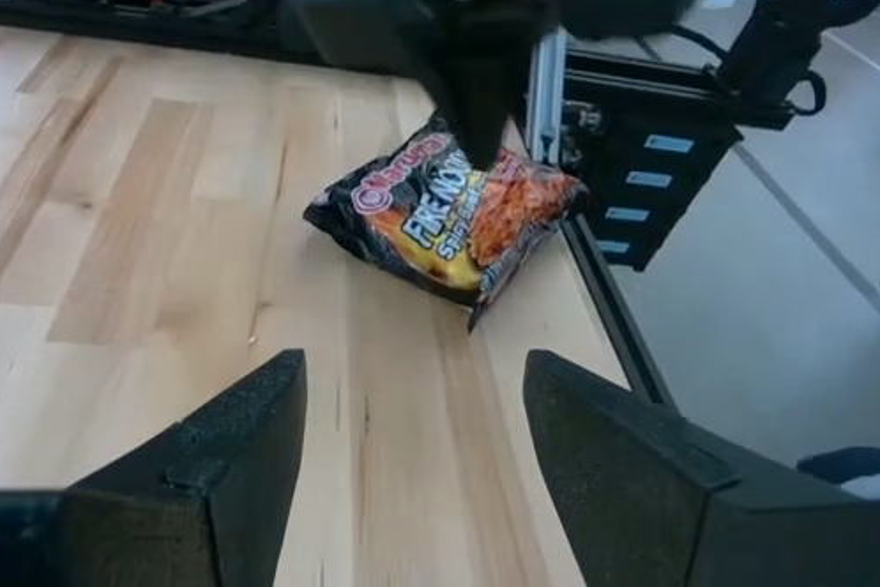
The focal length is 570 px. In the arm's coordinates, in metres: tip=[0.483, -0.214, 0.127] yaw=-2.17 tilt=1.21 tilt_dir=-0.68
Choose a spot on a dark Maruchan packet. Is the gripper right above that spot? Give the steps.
Dark Maruchan packet: at (444, 221)
Spot straight below the gripper: below the picture
Gap right in the picture ≈ 0.048 m
Gap up in the picture ≈ 0.176 m
Picture right, in the arm's axes = (cos(yaw), sin(yaw)) = (cos(-2.17), sin(-2.17)) = (-0.564, -0.826)
Picture up, in the arm's axes = (-sin(yaw), cos(yaw)) = (0.826, -0.564)
Move = gap right × picture right + gap up × picture up = 0.048 × (-0.564, -0.826) + 0.176 × (0.826, -0.564) = (0.118, -0.139) m
New position = tip + move = (0.483, -0.214) + (0.118, -0.139) = (0.601, -0.353) m
Length of the move = √(0.118² + (-0.139)²) = 0.182 m
Lined up (within 0.02 m)? 0.182 ≥ 0.02, so no
